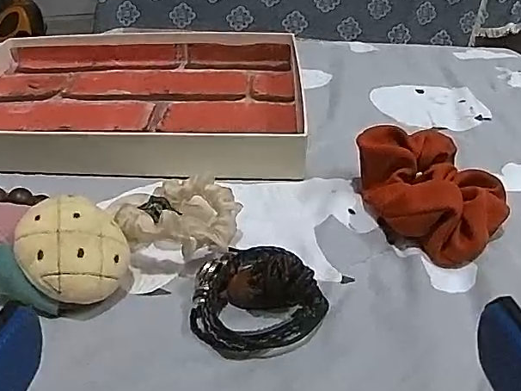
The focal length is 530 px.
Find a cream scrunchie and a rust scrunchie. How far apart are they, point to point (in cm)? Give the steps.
Cream scrunchie: at (200, 220), depth ≈ 29.8 cm
Rust scrunchie: at (434, 204), depth ≈ 28.3 cm
Difference across the image ≈ 13.0 cm
Depth difference = 29.8 − 28.3 = 1.5 cm
Distance = √(difference across the image² + depth difference²) = √(13.0² + 1.5²) = 13.1 cm
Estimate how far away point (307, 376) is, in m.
0.218
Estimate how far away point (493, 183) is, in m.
0.299
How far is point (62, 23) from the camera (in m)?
3.380
